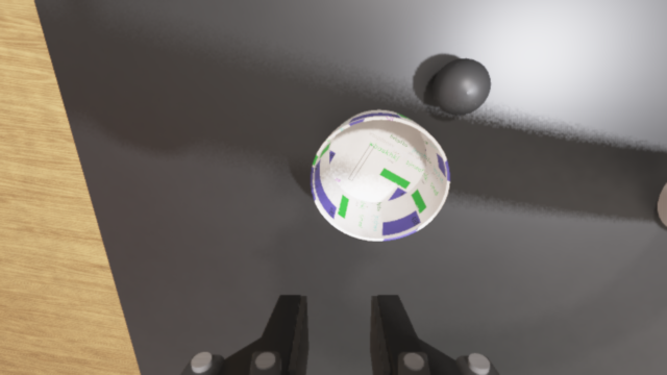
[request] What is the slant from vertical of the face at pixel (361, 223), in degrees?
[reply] 8 degrees
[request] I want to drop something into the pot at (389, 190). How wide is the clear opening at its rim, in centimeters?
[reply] 10.0 cm
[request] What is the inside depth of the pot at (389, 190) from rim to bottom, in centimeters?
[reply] 4.9 cm
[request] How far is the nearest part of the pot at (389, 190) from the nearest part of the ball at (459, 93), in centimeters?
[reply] 1.9 cm
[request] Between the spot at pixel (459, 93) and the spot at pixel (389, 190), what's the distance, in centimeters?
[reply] 10.9 cm
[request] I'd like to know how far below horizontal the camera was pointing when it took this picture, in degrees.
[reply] 62 degrees
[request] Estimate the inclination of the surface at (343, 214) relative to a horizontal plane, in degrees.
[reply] 82 degrees
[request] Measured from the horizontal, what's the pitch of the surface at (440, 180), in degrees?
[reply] 83 degrees
